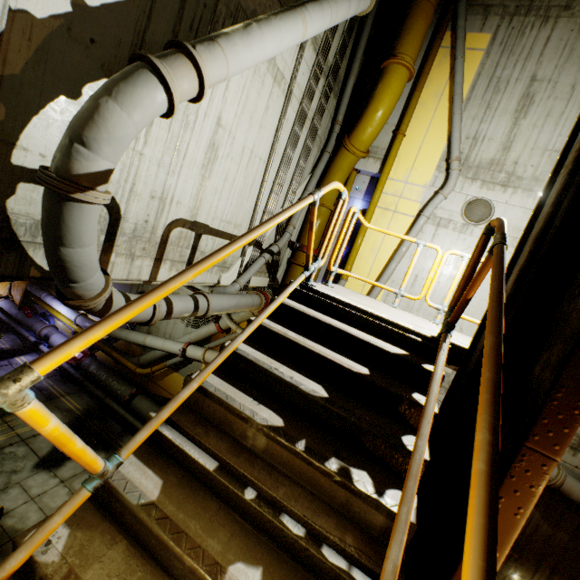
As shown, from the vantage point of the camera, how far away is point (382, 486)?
6.81ft

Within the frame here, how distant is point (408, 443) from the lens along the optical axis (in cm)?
229

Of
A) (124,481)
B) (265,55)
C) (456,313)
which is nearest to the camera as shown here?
(124,481)

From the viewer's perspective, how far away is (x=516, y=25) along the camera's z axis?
8.06 metres

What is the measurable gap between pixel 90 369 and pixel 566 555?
17500 millimetres

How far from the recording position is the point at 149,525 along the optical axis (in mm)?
1761

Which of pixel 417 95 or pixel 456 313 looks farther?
pixel 417 95

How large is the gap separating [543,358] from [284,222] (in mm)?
7600

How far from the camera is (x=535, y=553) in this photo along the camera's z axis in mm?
7867

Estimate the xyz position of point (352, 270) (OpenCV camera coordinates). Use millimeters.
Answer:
(2097, -658, 9797)

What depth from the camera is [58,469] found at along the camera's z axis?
8906mm

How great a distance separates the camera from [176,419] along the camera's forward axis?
2338 mm

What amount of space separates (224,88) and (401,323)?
5.27m

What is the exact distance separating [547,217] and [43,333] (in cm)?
1906

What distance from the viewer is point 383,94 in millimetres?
8117

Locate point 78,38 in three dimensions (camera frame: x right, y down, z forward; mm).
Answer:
(-2463, -2927, 3375)

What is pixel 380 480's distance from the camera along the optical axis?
2123mm

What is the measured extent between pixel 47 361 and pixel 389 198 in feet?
31.8

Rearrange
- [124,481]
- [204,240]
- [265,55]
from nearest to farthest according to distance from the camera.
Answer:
[124,481] < [265,55] < [204,240]

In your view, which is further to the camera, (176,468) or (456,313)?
(456,313)

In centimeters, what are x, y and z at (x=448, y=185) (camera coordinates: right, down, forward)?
(445, -295, 816)

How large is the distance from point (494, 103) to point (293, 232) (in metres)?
6.89

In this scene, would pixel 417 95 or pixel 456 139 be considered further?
pixel 417 95
